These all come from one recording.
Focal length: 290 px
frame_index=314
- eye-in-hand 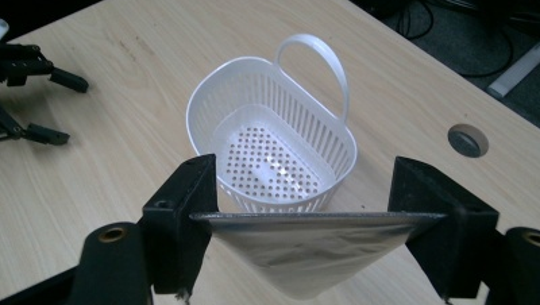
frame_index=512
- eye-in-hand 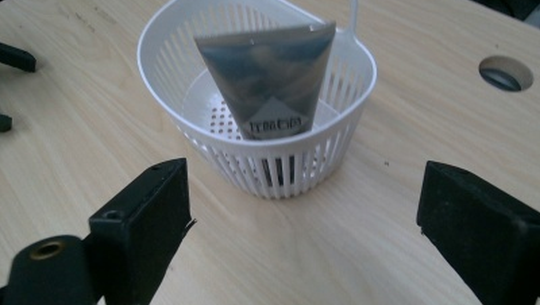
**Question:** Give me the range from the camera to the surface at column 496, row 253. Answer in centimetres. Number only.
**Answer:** 6.8

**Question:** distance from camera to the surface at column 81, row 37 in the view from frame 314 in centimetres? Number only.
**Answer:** 46.3

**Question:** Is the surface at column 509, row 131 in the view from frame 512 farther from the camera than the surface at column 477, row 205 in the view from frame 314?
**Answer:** yes

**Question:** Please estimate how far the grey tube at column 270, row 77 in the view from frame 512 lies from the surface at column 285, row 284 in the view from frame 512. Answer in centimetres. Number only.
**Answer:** 15.1

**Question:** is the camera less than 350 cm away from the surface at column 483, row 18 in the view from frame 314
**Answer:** yes

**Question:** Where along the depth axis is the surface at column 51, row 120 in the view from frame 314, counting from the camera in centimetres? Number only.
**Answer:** 38.8

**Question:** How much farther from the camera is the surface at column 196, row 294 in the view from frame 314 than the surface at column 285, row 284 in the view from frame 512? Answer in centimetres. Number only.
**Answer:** 7.5

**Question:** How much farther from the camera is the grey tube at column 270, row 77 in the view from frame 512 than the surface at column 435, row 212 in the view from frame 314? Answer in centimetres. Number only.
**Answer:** 6.4

